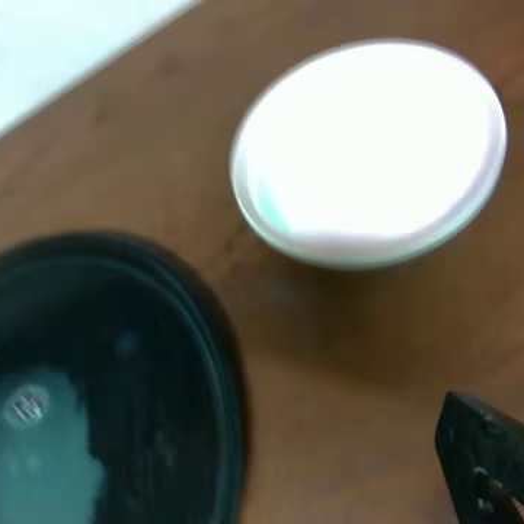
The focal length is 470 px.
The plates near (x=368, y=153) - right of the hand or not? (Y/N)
Y.
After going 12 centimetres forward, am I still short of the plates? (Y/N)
Y.
